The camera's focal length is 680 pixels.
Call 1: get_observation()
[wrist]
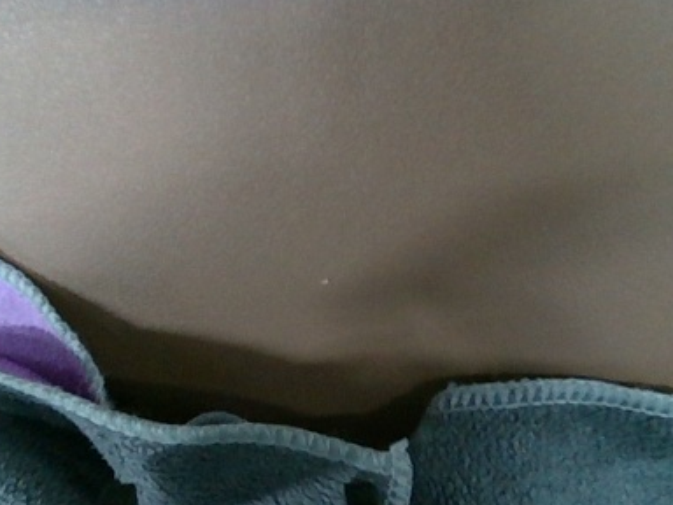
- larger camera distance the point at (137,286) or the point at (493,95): the point at (137,286)
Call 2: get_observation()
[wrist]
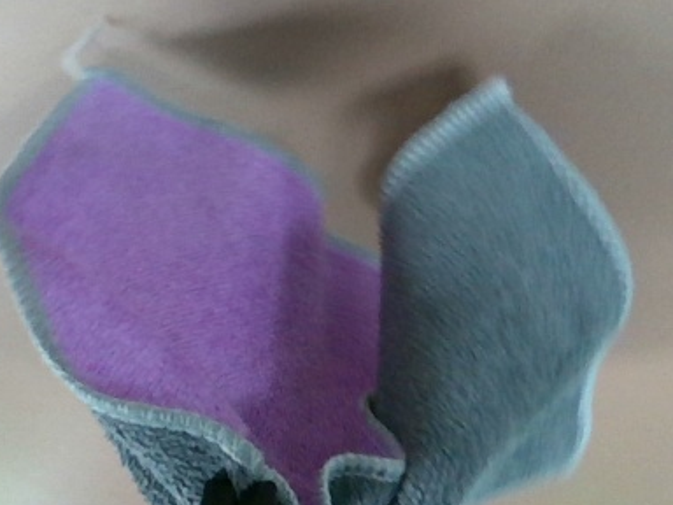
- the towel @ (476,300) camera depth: 17.5 cm
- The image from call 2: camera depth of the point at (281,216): 22.4 cm
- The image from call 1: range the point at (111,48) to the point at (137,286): 6.0 cm
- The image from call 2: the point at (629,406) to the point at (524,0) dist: 20.2 cm
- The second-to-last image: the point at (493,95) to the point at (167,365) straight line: 10.9 cm
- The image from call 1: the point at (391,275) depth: 14.7 cm
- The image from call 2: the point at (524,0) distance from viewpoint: 21.0 cm
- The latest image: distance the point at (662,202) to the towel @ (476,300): 11.3 cm
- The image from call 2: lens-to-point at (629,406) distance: 32.3 cm
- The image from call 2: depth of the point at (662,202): 24.9 cm
